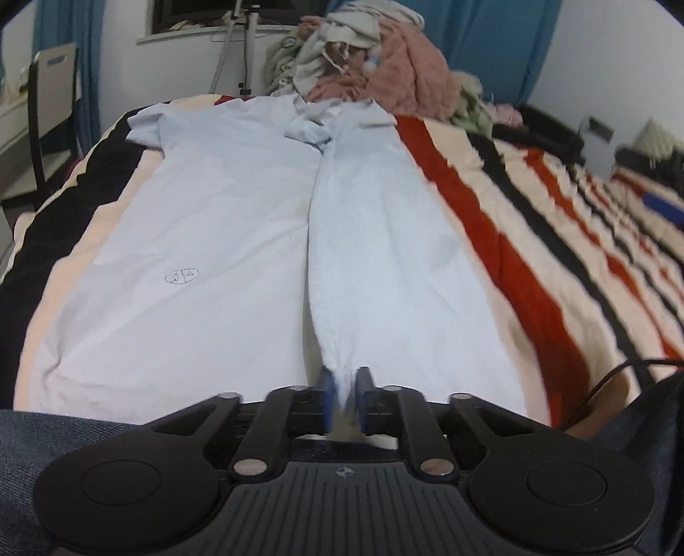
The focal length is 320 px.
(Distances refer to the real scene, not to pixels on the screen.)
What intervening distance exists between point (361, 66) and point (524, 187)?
0.91 meters

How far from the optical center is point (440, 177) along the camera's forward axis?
53.5cm

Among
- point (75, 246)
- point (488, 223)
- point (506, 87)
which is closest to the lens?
point (75, 246)

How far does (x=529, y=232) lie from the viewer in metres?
0.50

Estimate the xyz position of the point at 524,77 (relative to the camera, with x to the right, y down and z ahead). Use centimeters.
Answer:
(125.1, -155.2, 155.3)

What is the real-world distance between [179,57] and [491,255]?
184.2cm

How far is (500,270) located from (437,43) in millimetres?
1794

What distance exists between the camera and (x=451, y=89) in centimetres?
115.8

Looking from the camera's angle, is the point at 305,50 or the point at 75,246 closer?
the point at 75,246

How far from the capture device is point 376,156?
1.636 ft

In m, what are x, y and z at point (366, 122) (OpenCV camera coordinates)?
(0.044, -0.384, 0.617)

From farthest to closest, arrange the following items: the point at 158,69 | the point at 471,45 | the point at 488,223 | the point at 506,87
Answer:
the point at 506,87 → the point at 471,45 → the point at 158,69 → the point at 488,223

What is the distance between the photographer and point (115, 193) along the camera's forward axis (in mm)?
310

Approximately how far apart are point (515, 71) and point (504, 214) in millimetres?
1918

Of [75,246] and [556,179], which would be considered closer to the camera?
[75,246]

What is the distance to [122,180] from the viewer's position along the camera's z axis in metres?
0.33

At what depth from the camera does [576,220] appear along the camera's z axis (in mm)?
606

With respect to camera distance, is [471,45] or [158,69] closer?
[158,69]

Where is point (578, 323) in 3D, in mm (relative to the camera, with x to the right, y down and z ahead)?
(308, 32, 339)

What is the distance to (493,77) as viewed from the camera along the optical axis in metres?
1.55

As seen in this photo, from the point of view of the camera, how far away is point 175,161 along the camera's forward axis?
372 millimetres

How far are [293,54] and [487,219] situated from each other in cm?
131.1

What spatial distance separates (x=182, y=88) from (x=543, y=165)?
5.823 ft
